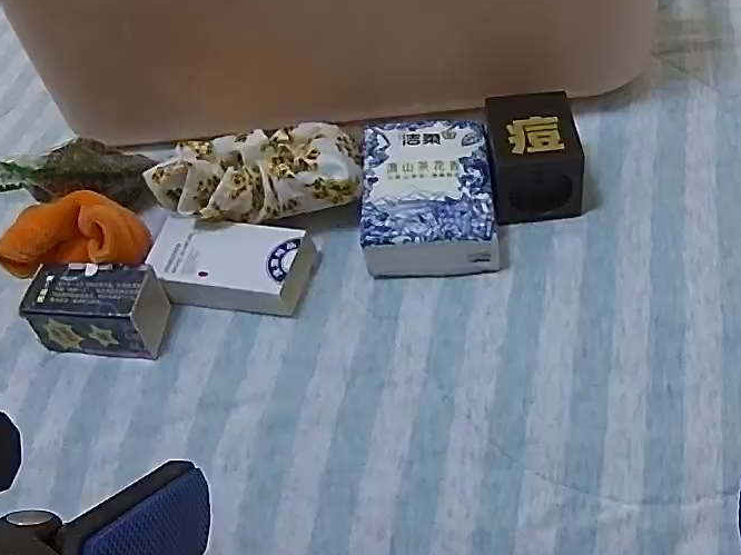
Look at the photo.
Input: The leopard scrunchie is the target. Which way does the blue-and-white box seen at (427, 197) have to move in the image to reach it, right or left?
Output: left
Input: which direction does the green snack packet need to be dragged to reach the black cube seen at (535, 158), right or left?
Output: right
Input: Using the orange cloth seen at (75, 230) as the anchor, say whether the white box seen at (234, 264) is right or left of it in the image.
Output: right
Input: To reach the white box seen at (234, 264), which vertical direction in the picture must the black cube seen at (535, 158) travel?
Output: down
Input: Is the width of the black cube seen at (535, 158) under 2 inches? (Y/N)
Output: Y
Input: To bring the leopard scrunchie over to the white box seen at (234, 264), does the robot need to move it down or up in the image?
Output: down
